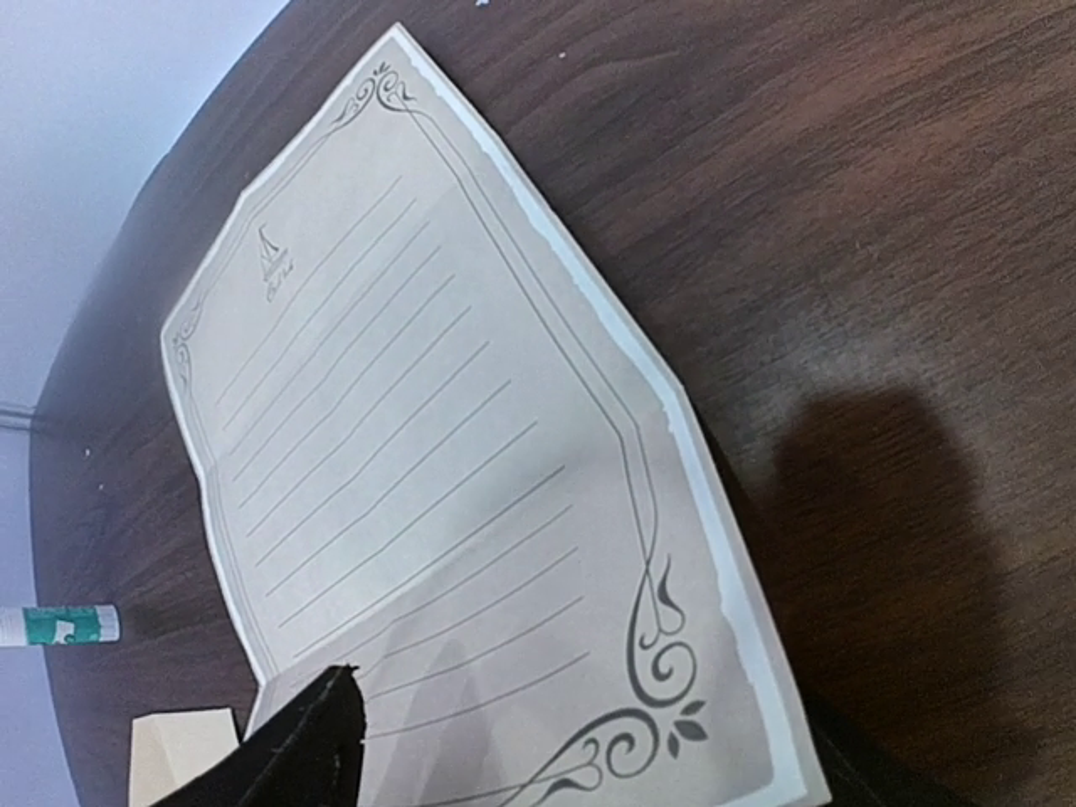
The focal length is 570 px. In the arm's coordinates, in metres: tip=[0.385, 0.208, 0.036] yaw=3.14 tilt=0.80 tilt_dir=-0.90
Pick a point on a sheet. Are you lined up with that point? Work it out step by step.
Sheet: at (464, 503)
Going straight down, the gripper lands at: (555, 705)
Gap right in the image ~ -0.041 m
Gap up in the image ~ 0.037 m
Image right, in the arm's axes = (cos(yaw), sin(yaw)) = (cos(3.14), sin(3.14)) = (-1.000, 0.002)
Image up, in the arm's axes = (-sin(yaw), cos(yaw)) = (-0.002, -1.000)
Move = gap right * image right + gap up * image up = -0.041 * (-1.000, 0.002) + 0.037 * (-0.002, -1.000) = (0.041, -0.037) m
Target = tip + move = (0.385, 0.208) + (0.041, -0.037) = (0.426, 0.171) m
Length of the move = sqrt(0.041**2 + (-0.037)**2) = 0.055 m
Lined up (within 0.02 m)? 0.055 >= 0.02, so no
